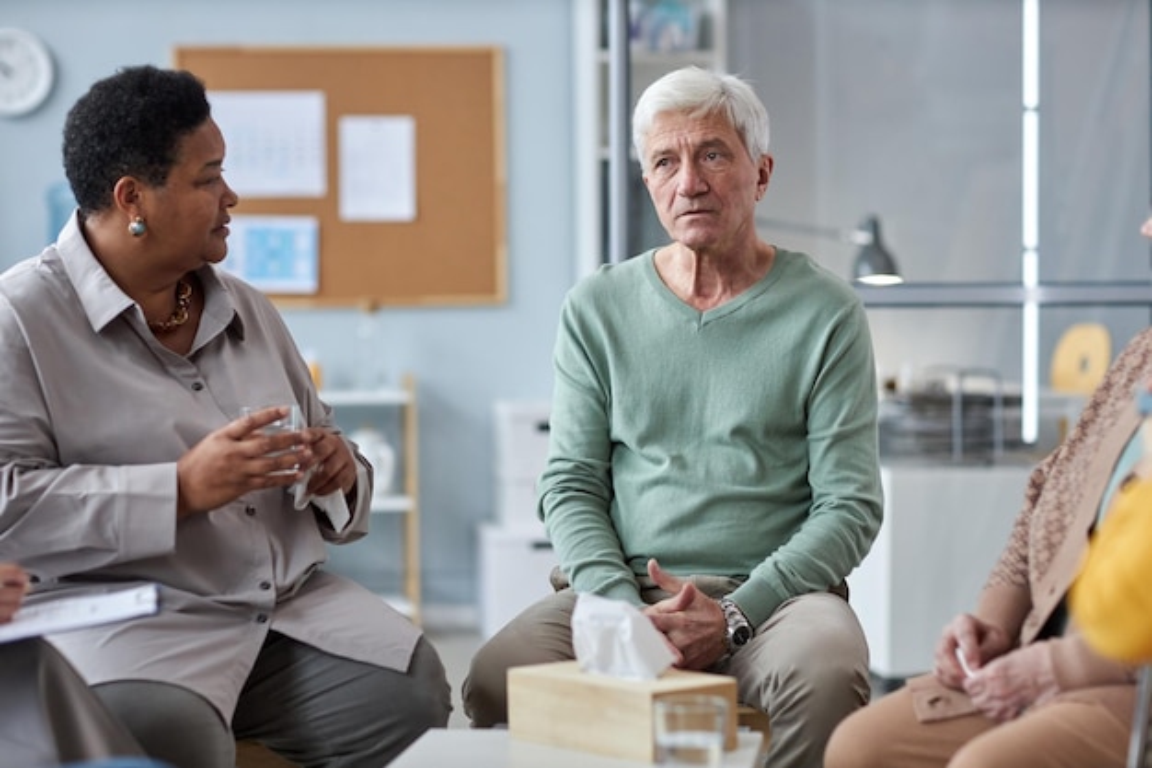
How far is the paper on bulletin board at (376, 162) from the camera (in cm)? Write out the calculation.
Edges: (376, 115), (376, 222)
Physical size ≈ 35.5 cm
Size in pixels = 222 - 115 = 107 px
Focal length ≈ 1730 px
Depth = focal length · physical size / size in pixels = 1730 · 35.5 / 107 = 574.0 cm
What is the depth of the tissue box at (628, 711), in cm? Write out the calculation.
Edges: (507, 704), (737, 723)
Physical size ≈ 25.9 cm
Size in pixels = √((737 - 507)² + (723 - 704)²) = 231 px
Depth = focal length · physical size / size in pixels = 1730 · 25.9 / 231 = 194.0 cm
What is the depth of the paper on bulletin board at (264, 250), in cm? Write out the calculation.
Edges: (221, 264), (318, 264)
Physical size ≈ 32.2 cm
Size in pixels = 318 - 221 = 97 px
Depth = focal length · physical size / size in pixels = 1730 · 32.2 / 97 = 574.3 cm
